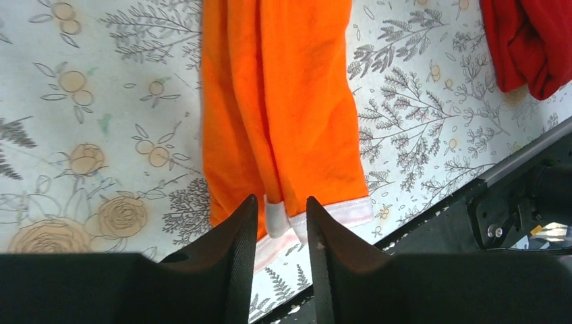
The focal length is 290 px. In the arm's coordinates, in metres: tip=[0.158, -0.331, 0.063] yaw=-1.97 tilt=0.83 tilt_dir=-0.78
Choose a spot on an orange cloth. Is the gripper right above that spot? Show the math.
Orange cloth: at (280, 138)
Going straight down, the gripper lands at: (274, 196)
Error right in the image ≈ 0.005 m
Error up in the image ≈ 0.031 m
Image right, in the arm's axes = (cos(yaw), sin(yaw)) = (cos(-1.97), sin(-1.97)) = (-0.389, -0.921)
Image up, in the arm's axes = (-sin(yaw), cos(yaw)) = (0.921, -0.389)
Move = error right × image right + error up × image up = 0.005 × (-0.389, -0.921) + 0.031 × (0.921, -0.389) = (0.027, -0.017) m
Goal = tip + move = (0.158, -0.331) + (0.027, -0.017) = (0.185, -0.348) m
Distance to move = √(0.027² + (-0.017)²) = 0.032 m
Lined up (within 0.02 m)? 0.032 ≥ 0.02, so no
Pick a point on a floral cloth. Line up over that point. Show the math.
Floral cloth: at (104, 192)
Going straight down, the gripper lands at: (274, 196)
Error right in the image ≈ -0.091 m
Error up in the image ≈ 0.001 m
Image right, in the arm's axes = (cos(yaw), sin(yaw)) = (cos(-1.97), sin(-1.97)) = (-0.389, -0.921)
Image up, in the arm's axes = (-sin(yaw), cos(yaw)) = (0.921, -0.389)
Move = error right × image right + error up × image up = -0.091 × (-0.389, -0.921) + 0.001 × (0.921, -0.389) = (0.036, 0.083) m
Goal = tip + move = (0.158, -0.331) + (0.036, 0.083) = (0.194, -0.248) m
Distance to move = √(0.036² + 0.083²) = 0.090 m
Lined up to begin with (within 0.02 m)? 0.090 ≥ 0.02, so no
